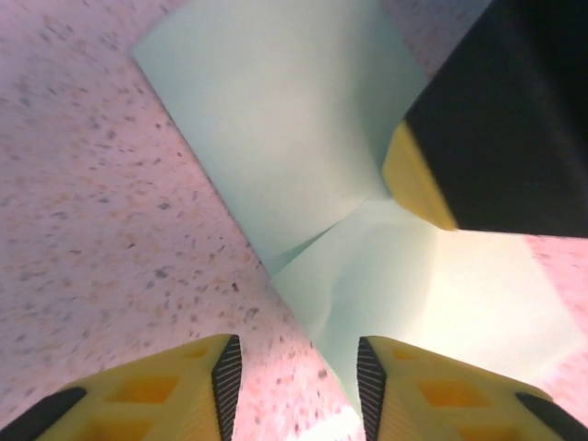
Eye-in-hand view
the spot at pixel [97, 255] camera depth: 14.0 centimetres
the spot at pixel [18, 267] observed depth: 13.9 centimetres
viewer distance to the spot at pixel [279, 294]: 14.1 centimetres
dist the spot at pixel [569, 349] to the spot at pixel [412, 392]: 12.4 centimetres
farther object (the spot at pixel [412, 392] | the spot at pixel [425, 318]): The spot at pixel [425, 318]
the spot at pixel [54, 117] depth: 14.1 centimetres
